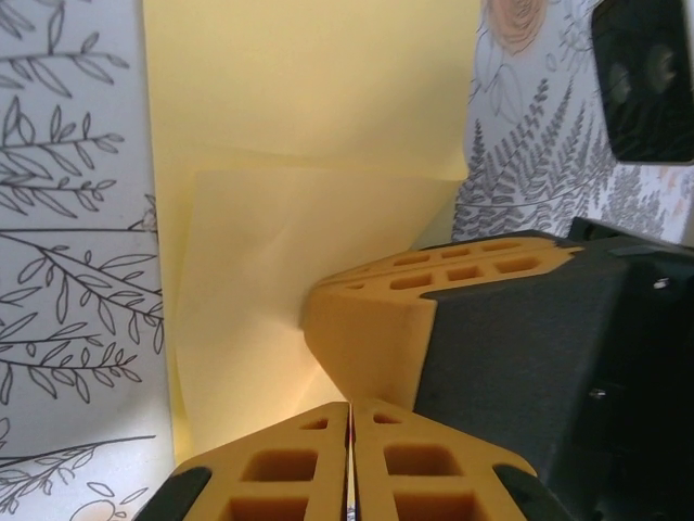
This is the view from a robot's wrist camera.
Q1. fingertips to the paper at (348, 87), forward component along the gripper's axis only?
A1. Around 44 millimetres forward.

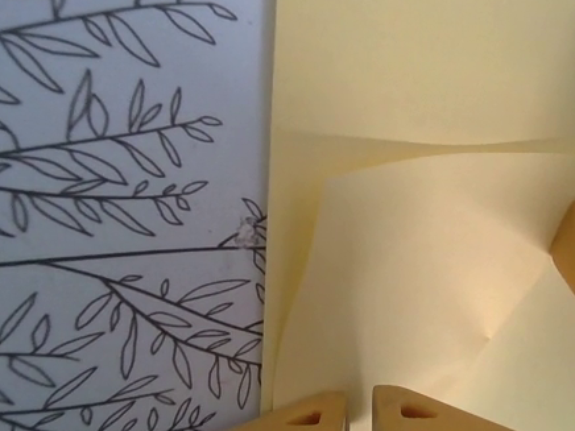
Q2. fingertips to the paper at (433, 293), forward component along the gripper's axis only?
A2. Around 14 millimetres forward.

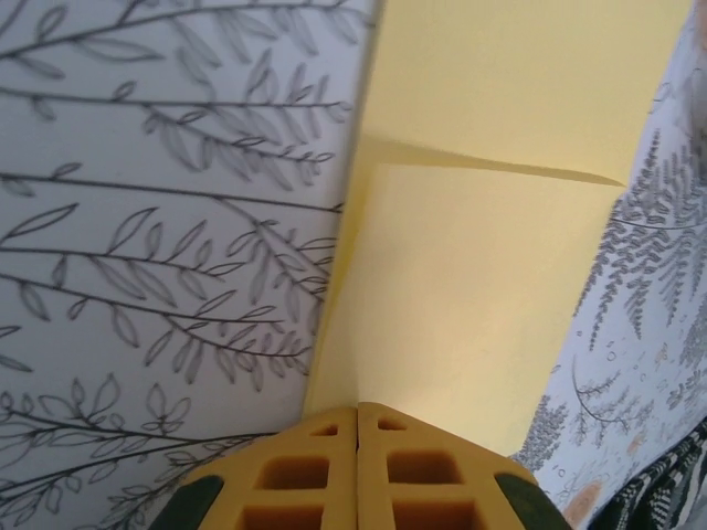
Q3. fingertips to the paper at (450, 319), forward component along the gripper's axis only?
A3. Around 18 millimetres forward.

